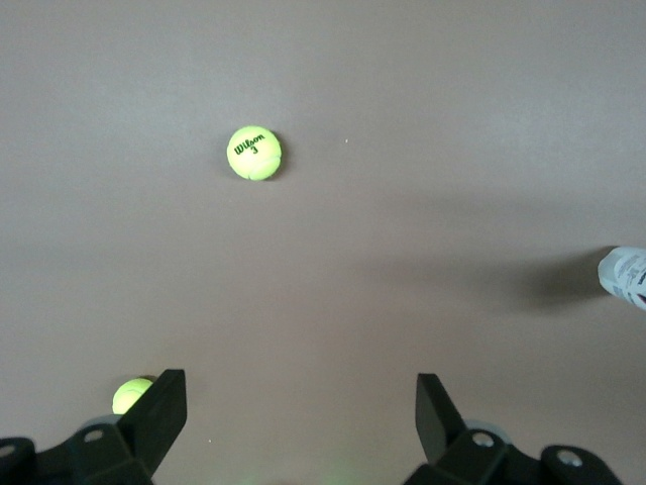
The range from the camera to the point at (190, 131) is 53.7 centimetres.
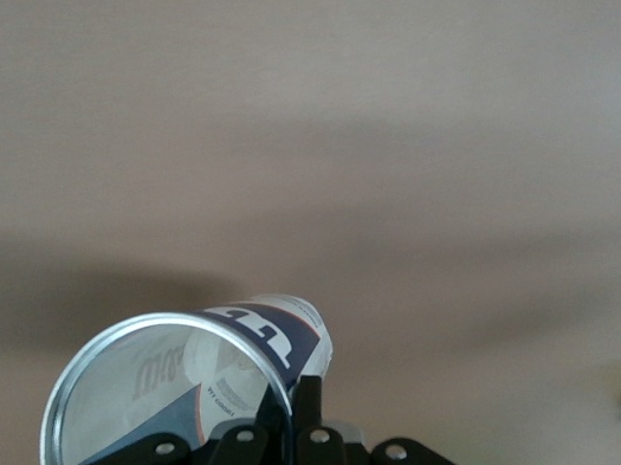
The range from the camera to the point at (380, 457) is 10.8 centimetres.
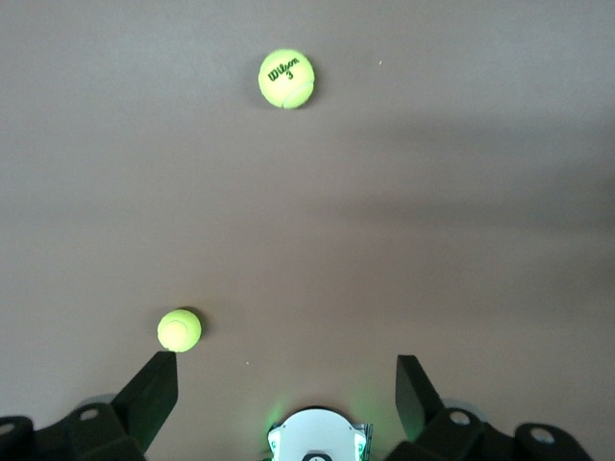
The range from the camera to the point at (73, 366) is 68.0 centimetres.
